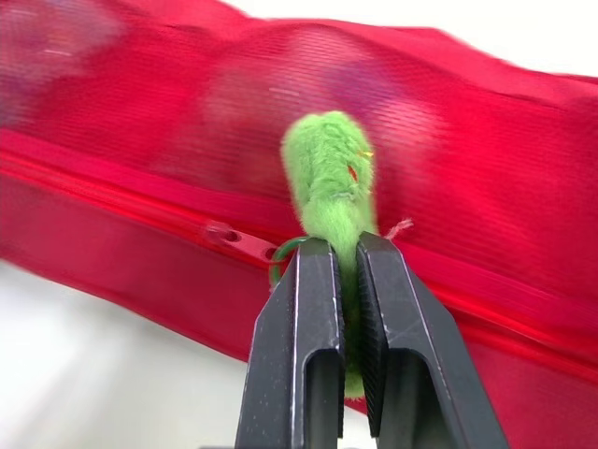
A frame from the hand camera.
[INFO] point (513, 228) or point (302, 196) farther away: point (513, 228)
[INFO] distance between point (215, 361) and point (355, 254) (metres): 0.072
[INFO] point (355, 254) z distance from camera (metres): 0.082
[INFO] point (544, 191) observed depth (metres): 0.130
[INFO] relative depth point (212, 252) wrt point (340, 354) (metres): 0.072
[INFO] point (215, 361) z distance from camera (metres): 0.124
